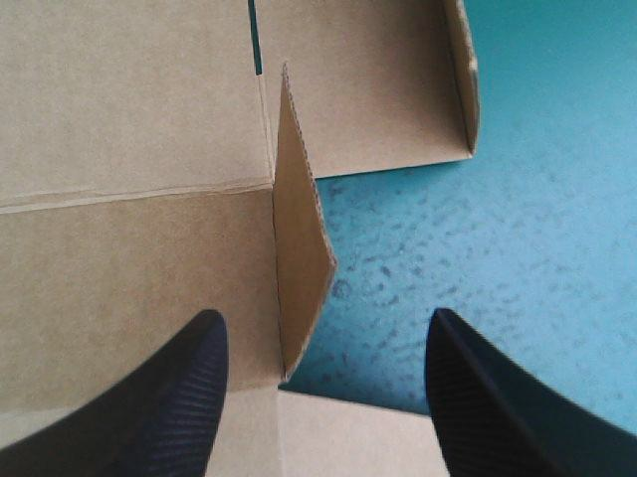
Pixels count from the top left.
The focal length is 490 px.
Is the spot at (630, 224) farther from the camera than the spot at (440, 352)?
=> yes
Along the viewing direction, how far away is the spot at (240, 155)?
=> approx. 25.2 cm
What's the range from the camera to the spot at (352, 245)?
=> approx. 24.5 cm
what depth is the spot at (410, 195) at
=> approx. 25.1 cm
